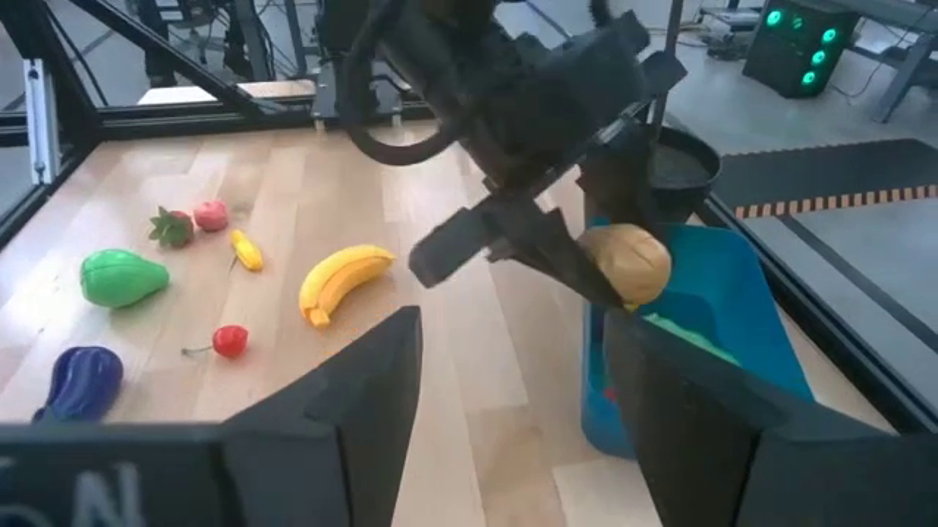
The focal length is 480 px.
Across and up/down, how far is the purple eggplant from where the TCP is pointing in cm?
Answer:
27.1 to the left / 12.8 down
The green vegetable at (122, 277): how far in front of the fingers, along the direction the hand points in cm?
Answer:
25.9
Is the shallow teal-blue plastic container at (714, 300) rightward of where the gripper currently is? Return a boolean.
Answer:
True
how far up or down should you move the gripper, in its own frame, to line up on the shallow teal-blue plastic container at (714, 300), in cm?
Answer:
12.2 down
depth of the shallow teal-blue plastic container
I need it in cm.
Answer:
41.2
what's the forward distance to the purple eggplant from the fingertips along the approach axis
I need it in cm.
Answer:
18.0
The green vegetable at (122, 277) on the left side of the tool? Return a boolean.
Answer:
True
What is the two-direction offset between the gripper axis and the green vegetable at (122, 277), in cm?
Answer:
29.4 to the left / 9.3 down
